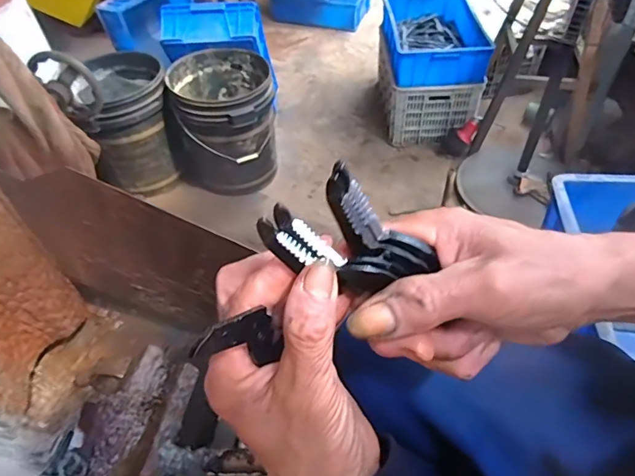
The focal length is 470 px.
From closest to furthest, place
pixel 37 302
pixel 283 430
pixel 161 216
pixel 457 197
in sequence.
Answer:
1. pixel 283 430
2. pixel 161 216
3. pixel 37 302
4. pixel 457 197

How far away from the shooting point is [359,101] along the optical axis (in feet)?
7.67

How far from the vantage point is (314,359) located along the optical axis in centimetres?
19.8

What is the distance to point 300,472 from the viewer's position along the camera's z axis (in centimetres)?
20.6

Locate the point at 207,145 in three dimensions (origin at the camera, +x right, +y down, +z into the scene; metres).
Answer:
(-0.392, -0.331, 1.696)

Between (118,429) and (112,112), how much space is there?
146.6 centimetres

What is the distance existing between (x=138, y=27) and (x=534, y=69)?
1.80 meters

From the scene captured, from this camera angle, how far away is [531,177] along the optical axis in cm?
177.8

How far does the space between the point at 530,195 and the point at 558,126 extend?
571 mm

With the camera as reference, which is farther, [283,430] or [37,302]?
[37,302]

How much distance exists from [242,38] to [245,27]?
4.5cm

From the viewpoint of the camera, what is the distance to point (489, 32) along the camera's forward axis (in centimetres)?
200.2

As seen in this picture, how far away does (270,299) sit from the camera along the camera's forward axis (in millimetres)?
218

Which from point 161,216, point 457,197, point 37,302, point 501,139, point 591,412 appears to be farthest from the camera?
point 501,139

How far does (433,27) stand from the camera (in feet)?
6.92

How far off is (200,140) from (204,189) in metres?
0.32

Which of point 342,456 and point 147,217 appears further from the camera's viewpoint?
point 147,217

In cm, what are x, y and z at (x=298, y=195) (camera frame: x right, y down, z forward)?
(-7.5, -17.1, 187.7)

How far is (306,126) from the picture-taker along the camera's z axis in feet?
7.24

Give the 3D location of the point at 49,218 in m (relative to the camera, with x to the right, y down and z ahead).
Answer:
(-0.287, -0.021, 0.520)

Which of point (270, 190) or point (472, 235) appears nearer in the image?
point (472, 235)

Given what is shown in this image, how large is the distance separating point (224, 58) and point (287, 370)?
181.6cm

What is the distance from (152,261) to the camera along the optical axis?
53.5cm
